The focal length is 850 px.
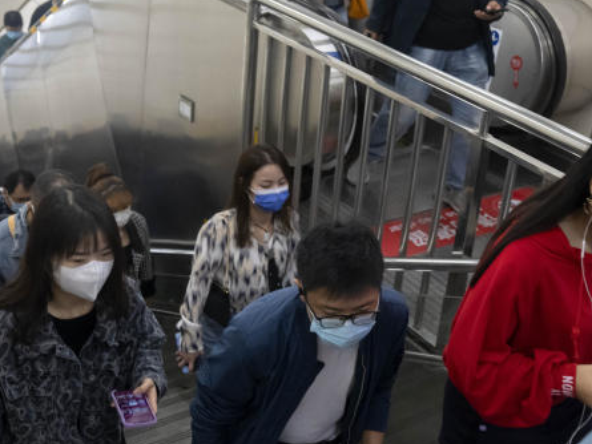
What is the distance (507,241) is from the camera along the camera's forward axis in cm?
213

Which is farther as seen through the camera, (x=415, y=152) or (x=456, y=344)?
(x=415, y=152)

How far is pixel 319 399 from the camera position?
2.45 m

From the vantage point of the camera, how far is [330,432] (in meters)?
2.55

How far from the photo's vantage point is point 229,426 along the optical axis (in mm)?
2426

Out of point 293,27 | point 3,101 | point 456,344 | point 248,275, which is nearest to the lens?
point 456,344

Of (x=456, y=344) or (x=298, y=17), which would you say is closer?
(x=456, y=344)

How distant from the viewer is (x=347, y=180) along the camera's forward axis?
4.29 m

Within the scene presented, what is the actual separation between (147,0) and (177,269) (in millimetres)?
1665

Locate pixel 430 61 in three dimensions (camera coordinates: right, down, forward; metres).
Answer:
(0.74, -0.88, 4.60)

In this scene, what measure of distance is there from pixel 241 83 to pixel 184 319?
1.59 m

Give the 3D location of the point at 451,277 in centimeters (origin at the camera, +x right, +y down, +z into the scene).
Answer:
(61, 22, 331)

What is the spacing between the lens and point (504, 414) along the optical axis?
2180 mm

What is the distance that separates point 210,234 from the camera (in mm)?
3203

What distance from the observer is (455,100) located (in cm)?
314

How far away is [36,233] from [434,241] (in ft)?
5.47

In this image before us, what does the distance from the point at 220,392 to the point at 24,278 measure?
0.60 m

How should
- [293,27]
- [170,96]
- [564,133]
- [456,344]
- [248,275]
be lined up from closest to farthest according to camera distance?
[456,344] → [564,133] → [248,275] → [293,27] → [170,96]

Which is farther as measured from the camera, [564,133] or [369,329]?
[564,133]

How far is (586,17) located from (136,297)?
179 inches

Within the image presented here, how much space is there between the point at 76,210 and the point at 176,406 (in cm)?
221

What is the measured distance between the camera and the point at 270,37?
4.10 meters

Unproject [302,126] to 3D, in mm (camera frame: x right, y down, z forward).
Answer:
(32, -435, 3861)
